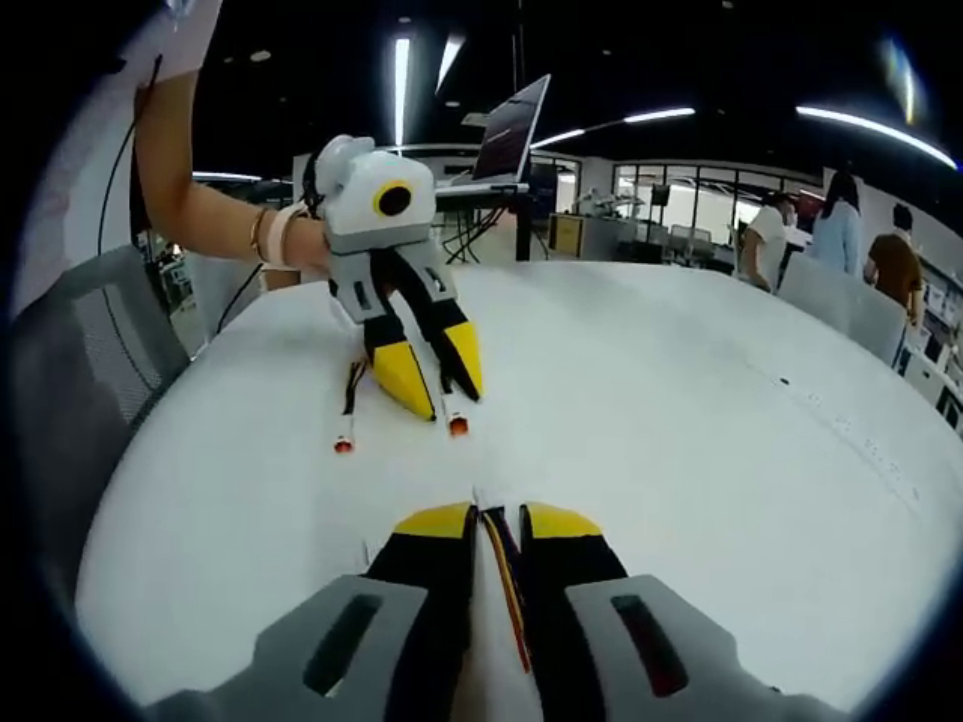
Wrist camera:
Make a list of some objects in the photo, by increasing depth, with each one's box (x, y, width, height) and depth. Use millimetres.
1. white bracelet: [266, 203, 39, 66]; 206 mm
2. black desk: [436, 184, 97, 78]; 531 mm
3. laptop: [435, 75, 116, 124]; 557 mm
4. gray mesh chair: [689, 229, 27, 36]; 4183 mm
5. gray mesh chair: [667, 224, 24, 36]; 4586 mm

